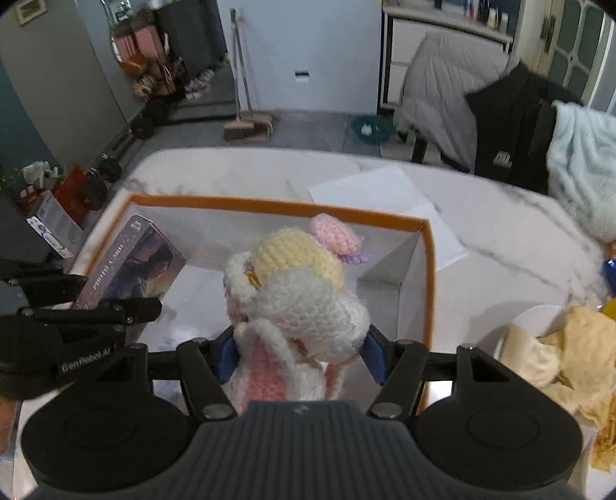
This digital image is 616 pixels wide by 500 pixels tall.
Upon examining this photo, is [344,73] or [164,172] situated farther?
[344,73]

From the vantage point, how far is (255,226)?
0.25m

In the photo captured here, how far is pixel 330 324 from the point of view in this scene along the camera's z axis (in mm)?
103

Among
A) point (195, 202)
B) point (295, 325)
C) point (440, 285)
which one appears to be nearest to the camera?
point (295, 325)

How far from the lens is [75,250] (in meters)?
1.20

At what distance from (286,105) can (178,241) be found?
170.0 centimetres

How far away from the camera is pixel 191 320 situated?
284 mm

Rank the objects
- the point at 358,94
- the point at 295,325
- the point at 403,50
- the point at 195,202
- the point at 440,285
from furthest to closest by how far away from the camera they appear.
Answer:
the point at 358,94 → the point at 403,50 → the point at 440,285 → the point at 195,202 → the point at 295,325

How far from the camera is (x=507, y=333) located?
218 mm

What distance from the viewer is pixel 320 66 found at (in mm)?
1420

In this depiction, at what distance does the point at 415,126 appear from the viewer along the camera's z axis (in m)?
0.66

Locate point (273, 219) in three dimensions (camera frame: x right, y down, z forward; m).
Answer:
(-0.032, -0.036, 0.244)

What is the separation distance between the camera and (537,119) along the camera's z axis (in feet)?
1.27

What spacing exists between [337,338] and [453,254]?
28.5cm

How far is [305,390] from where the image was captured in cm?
10.7

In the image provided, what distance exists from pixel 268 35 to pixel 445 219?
1587mm

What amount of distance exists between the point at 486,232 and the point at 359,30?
1493 millimetres

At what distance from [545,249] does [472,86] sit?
0.43 meters

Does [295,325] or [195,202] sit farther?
[195,202]

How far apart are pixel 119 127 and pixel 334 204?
2420mm

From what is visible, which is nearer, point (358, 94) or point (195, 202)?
point (195, 202)

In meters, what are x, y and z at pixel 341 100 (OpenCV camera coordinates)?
(0.199, -1.024, 1.607)

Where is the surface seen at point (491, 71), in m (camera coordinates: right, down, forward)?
(0.413, -0.434, 0.445)
